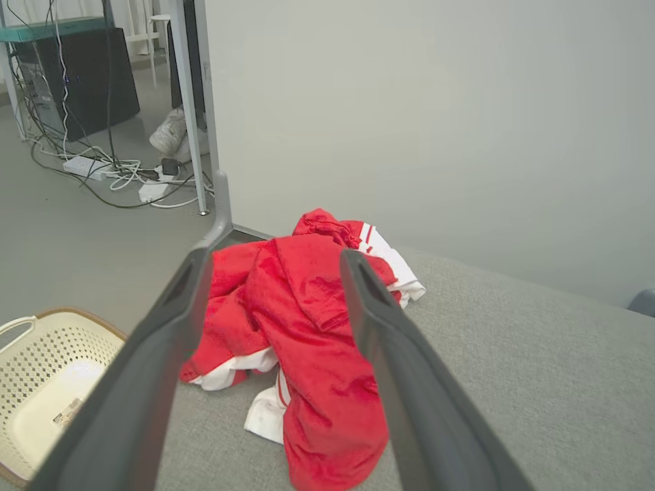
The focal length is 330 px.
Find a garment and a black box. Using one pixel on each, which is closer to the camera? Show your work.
Garment: at (318, 341), depth ≈ 26.0 cm
Black box: at (80, 75), depth ≈ 169.2 cm
Comparison: 26.0 < 169.2
Closer: garment
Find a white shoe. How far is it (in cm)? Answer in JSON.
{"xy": [170, 134], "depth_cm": 140.8}
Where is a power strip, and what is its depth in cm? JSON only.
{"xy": [153, 192], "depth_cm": 130.4}
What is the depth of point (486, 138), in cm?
59.6
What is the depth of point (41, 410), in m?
0.613
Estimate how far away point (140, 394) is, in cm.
6.3
